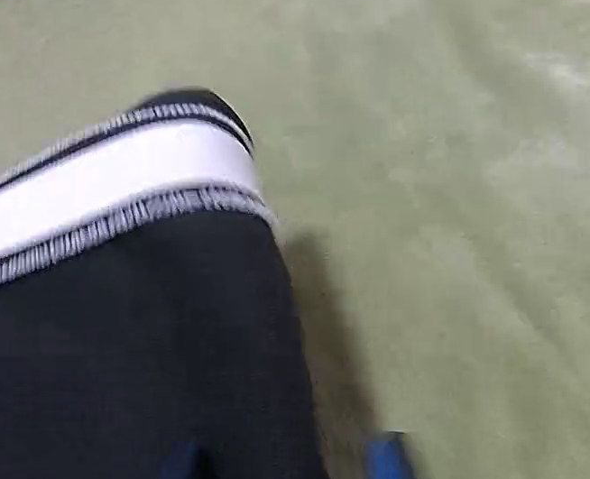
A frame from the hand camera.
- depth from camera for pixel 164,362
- 142 mm.
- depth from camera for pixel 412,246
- 214 mm.
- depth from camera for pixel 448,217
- 217 mm.
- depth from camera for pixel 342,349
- 194 mm.
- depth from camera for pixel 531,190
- 211 mm.
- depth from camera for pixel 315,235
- 236 mm.
